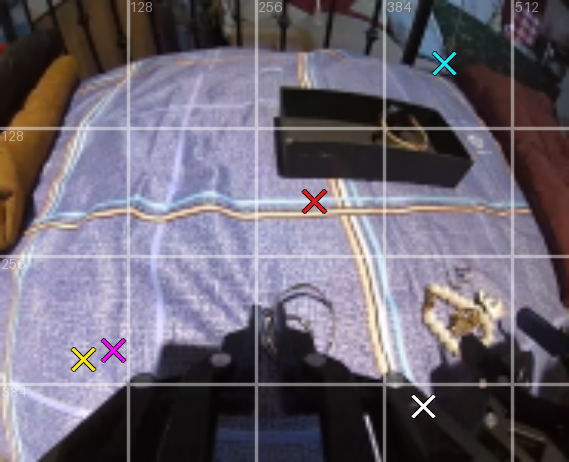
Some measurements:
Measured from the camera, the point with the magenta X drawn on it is one hundred twenty-two millimetres away.
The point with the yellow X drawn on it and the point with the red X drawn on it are two hundred thirteen millimetres apart.
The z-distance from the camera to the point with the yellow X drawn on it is one hundred fourteen millimetres.
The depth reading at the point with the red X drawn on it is two hundred five millimetres.
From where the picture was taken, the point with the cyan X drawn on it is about eight hundred forty-eight millimetres away.
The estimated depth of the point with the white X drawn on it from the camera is forty-seven millimetres.
